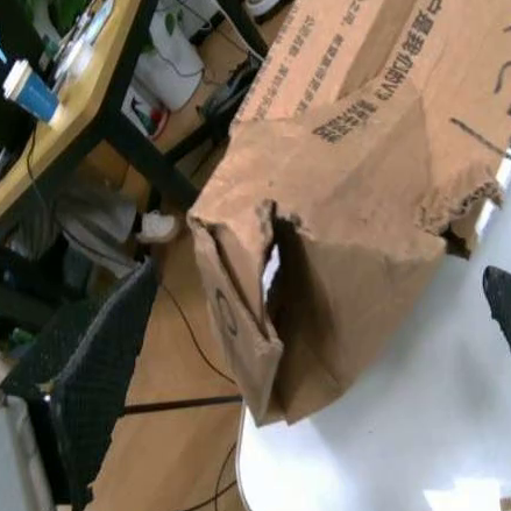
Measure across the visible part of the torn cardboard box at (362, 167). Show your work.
Physical size ~ 10.1 cm
Endpoints: (242, 105), (471, 224)
Size in the image = sqrt((471 - 242)**2 + (224 - 105)**2) = 258 px
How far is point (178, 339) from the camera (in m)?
1.596
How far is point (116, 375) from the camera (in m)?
0.093
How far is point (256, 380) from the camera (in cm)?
11.4
